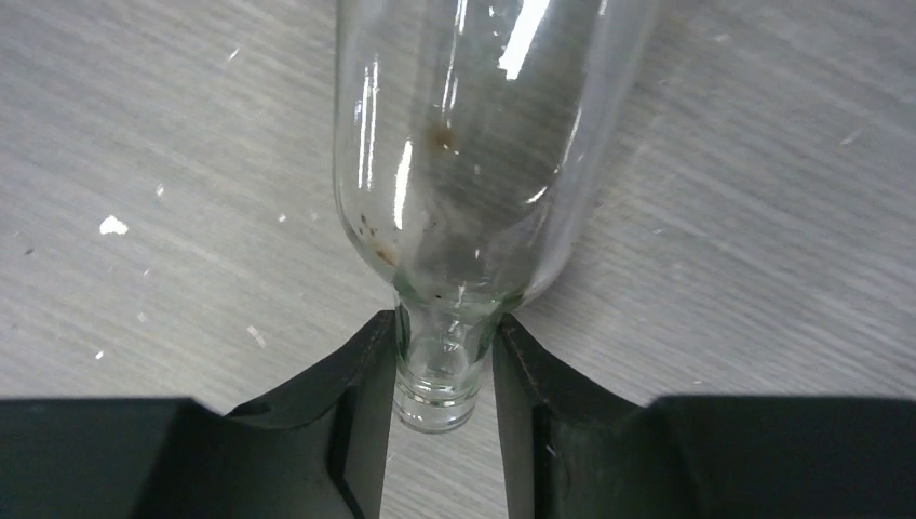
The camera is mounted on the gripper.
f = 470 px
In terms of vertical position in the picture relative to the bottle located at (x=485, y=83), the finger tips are further down.
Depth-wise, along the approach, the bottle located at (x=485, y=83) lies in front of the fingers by 32 millimetres.
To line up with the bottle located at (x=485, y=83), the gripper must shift right.
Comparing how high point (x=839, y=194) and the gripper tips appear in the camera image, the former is higher.
